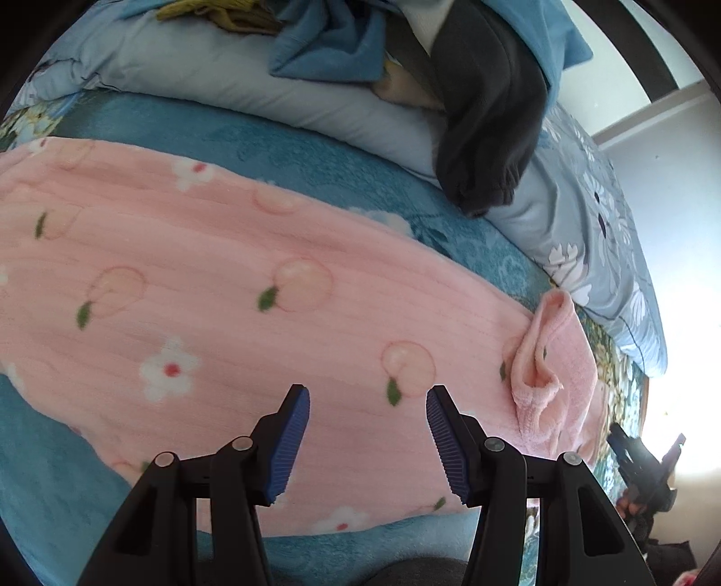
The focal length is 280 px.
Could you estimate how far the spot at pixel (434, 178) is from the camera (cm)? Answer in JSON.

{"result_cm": 25.4}

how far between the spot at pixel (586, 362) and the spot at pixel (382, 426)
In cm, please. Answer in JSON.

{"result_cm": 25.8}

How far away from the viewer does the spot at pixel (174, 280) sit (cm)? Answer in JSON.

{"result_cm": 14.0}

